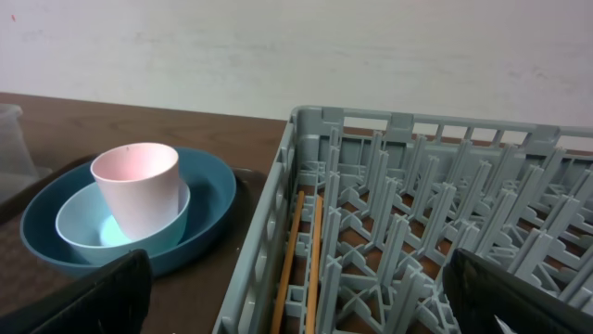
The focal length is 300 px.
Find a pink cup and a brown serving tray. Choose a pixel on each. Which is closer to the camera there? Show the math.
Pink cup: pixel (134, 171), depth ≈ 31.4 cm
Brown serving tray: pixel (188, 290), depth ≈ 27.0 cm
Compare the depths: 27.0 < 31.4
Answer: brown serving tray
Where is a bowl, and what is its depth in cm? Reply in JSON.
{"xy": [87, 227], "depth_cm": 30.4}
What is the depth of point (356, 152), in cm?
42.9
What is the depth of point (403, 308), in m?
0.21
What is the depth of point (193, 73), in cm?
60.6
